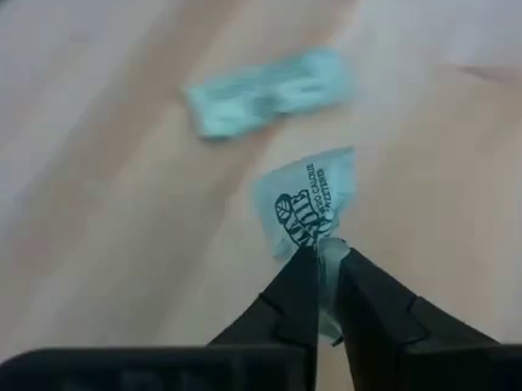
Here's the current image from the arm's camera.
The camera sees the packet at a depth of 6.1 inches.
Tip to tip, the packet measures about 2.5 inches.
